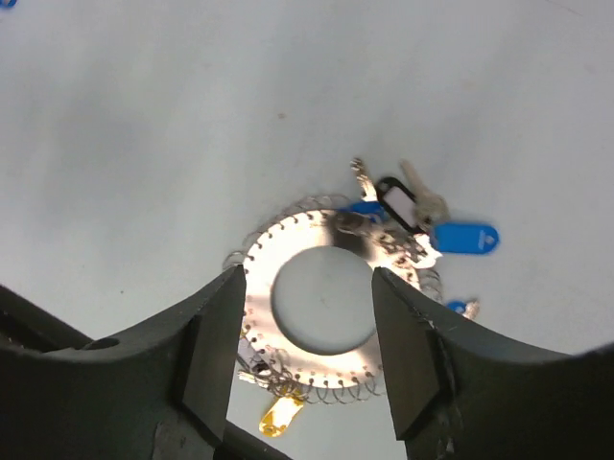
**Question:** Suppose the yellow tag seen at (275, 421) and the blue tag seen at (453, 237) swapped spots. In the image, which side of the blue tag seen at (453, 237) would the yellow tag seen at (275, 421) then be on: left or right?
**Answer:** Right

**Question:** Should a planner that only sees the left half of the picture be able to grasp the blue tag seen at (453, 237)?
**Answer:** No

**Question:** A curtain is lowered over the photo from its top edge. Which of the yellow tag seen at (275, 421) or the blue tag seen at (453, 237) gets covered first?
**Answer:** The blue tag

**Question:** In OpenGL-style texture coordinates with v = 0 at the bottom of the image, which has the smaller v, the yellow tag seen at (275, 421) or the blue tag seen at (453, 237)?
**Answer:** The yellow tag

